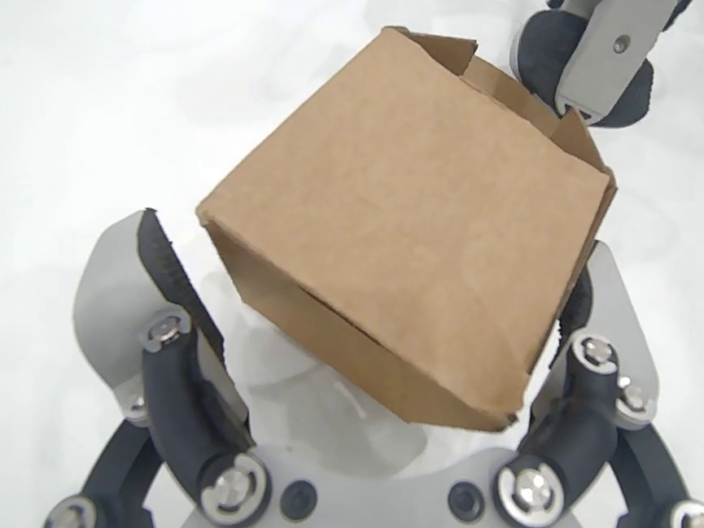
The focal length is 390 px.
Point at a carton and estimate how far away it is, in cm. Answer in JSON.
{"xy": [412, 227], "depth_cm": 9.5}
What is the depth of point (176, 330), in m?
0.078
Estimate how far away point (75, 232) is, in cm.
15.0
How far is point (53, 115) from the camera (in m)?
0.168
